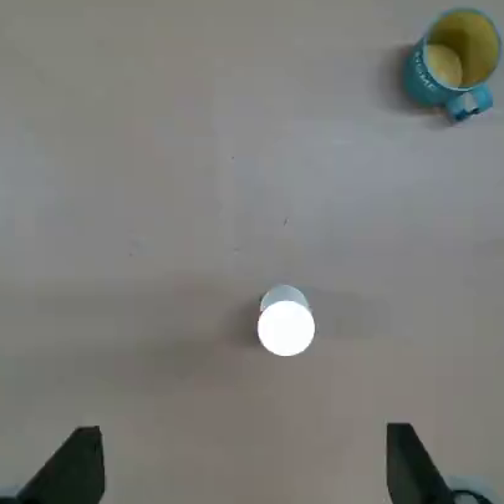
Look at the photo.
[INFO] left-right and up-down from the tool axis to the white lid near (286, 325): 1.8 centimeters to the right, then 4.6 centimeters down.
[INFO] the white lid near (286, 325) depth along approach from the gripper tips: 30.7 centimeters.
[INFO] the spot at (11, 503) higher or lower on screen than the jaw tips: Lower.
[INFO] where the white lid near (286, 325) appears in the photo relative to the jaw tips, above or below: Above.
